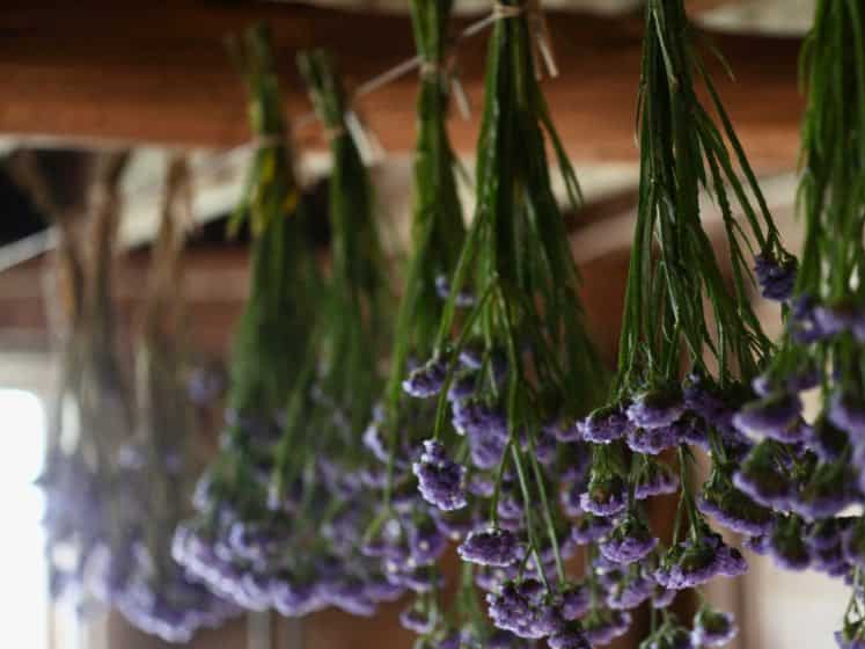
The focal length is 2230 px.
depth to the lavender colored bloom at (x=440, y=478) = 120.0 cm
viewer distance to the purple statice flower at (x=734, y=509) = 110.1 cm
max dimension of the lavender colored bloom at (x=440, y=478) = 4.0 cm
